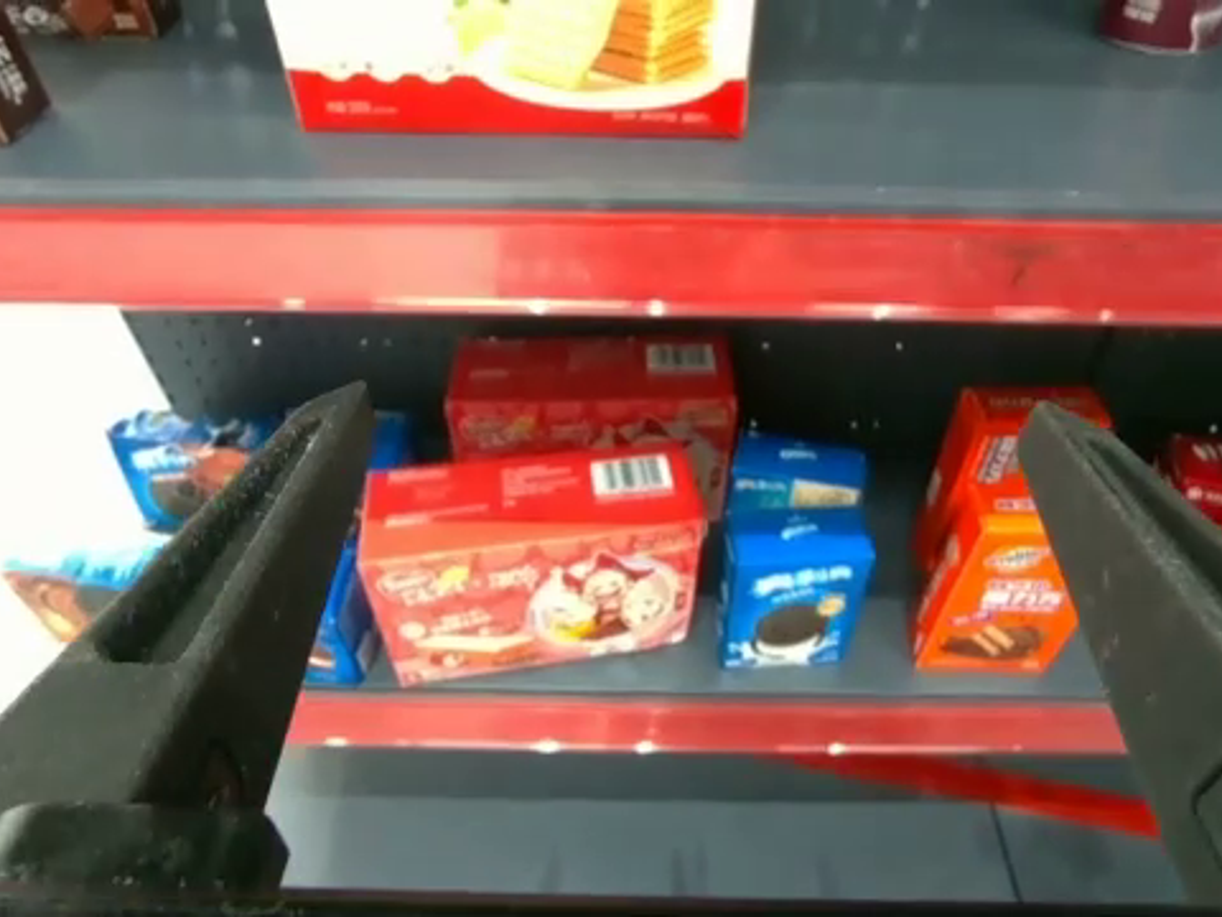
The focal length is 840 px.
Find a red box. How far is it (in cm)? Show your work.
Position in the image: (535, 566)
Opposite edges: (362, 583), (705, 534)
Apparent size = sqrt((705 - 362)^2 + (583 - 534)^2) = 346 px
Real size ≈ 22.8 cm
Distance = focal length * real size / apparent size = 840 * 22.8 / 346 = 55.4 cm
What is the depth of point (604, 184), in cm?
34.3
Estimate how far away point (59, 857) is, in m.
0.060
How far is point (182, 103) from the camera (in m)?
0.401
